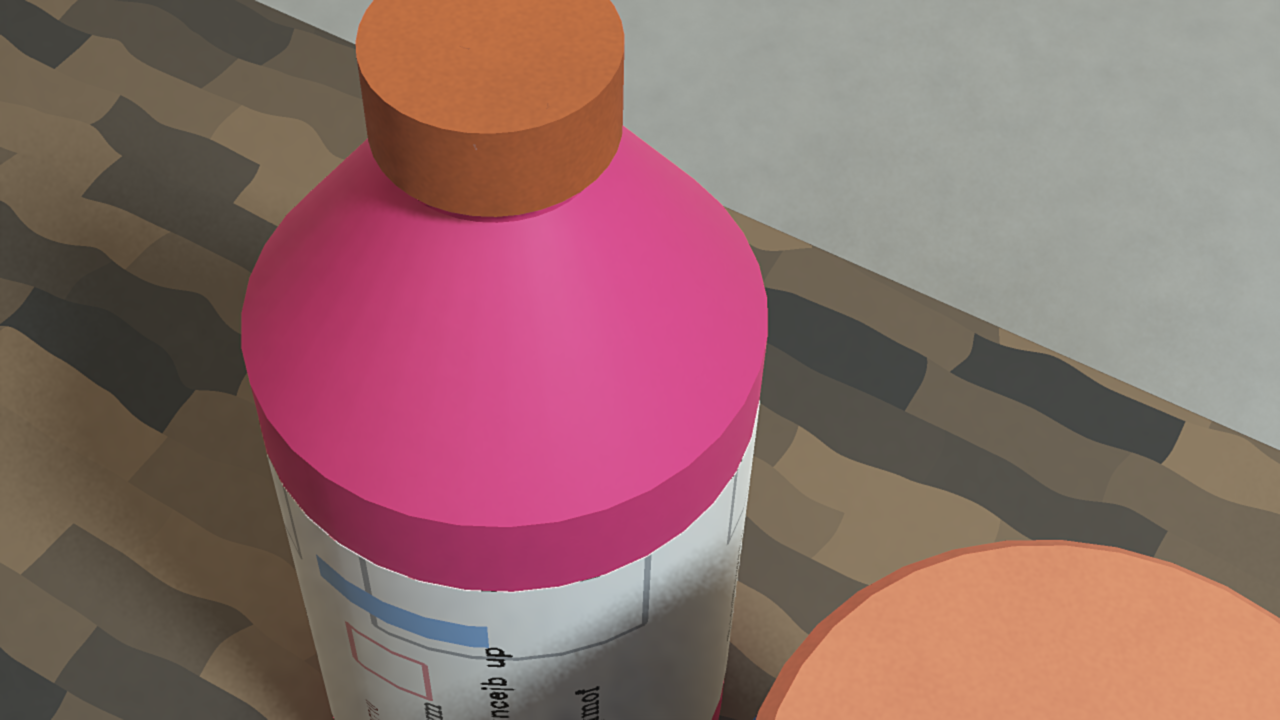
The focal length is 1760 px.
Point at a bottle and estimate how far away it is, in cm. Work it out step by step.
Pixel: (509, 383)
Edges: (245, 360), (763, 360)
Apparent span = 763 - 245 = 518 px
Actual span ≈ 6.6 cm
Depth = focal length × actual span / apparent span = 1760 × 6.6 / 518 = 22.4 cm
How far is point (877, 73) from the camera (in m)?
1.735
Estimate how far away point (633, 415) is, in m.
0.213
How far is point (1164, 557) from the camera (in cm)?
33.7
